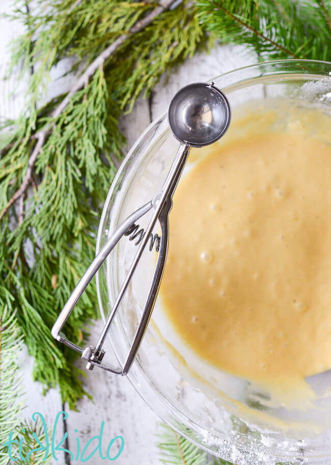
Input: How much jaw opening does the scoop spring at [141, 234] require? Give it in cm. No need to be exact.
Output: 1
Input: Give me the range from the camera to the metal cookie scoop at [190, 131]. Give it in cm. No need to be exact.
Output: 41
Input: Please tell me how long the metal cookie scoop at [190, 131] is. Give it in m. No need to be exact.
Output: 0.18
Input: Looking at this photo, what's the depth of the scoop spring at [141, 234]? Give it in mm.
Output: 417
